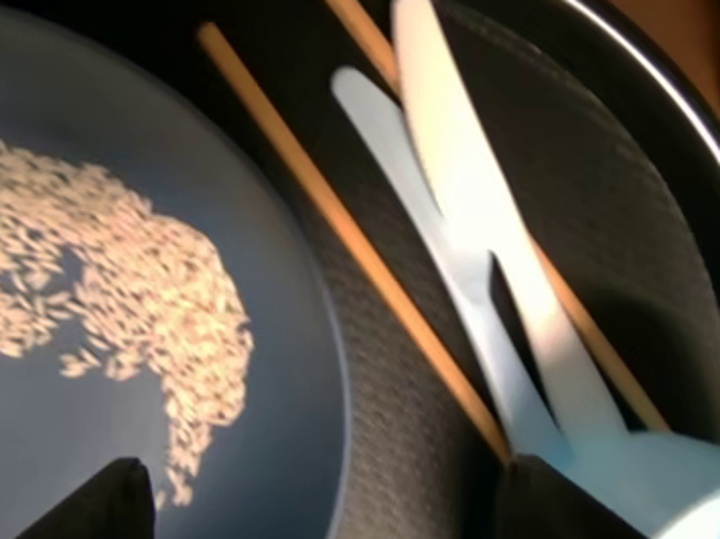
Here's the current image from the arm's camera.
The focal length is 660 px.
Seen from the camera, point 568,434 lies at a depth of 221 mm.
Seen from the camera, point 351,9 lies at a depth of 194 mm.
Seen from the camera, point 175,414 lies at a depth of 196 mm.
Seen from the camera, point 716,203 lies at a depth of 220 mm.
